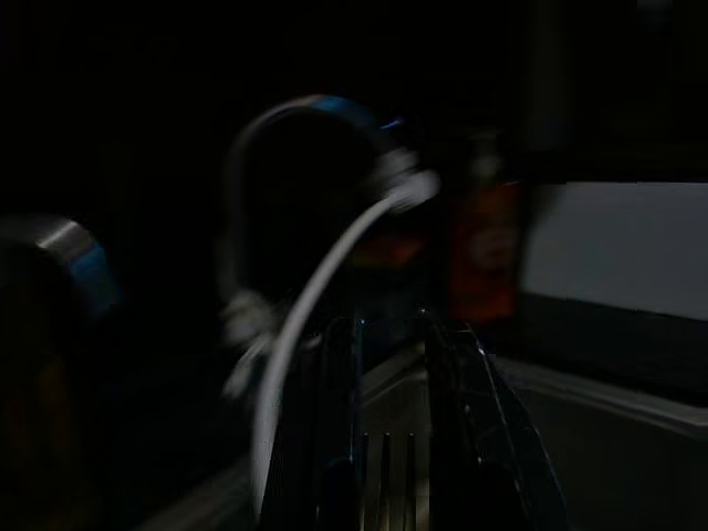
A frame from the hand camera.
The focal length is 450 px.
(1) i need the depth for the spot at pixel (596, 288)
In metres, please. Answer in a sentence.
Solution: From where the picture was taken, the spot at pixel (596, 288) is about 0.638 m away.
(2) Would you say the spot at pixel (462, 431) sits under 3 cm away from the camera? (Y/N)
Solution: N
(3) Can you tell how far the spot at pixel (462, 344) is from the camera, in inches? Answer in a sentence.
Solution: In this image, the depth of the spot at pixel (462, 344) is roughly 3.4 in.
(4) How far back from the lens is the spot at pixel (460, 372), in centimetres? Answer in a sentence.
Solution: The z-distance from the camera to the spot at pixel (460, 372) is 7.9 cm.
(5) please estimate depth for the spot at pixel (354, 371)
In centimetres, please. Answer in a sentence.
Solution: Seen from the camera, the spot at pixel (354, 371) lies at a depth of 8.2 cm.
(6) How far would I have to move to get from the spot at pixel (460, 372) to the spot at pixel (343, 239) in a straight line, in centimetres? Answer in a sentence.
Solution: The 3D distance between the spot at pixel (460, 372) and the spot at pixel (343, 239) comes to 26.5 cm.
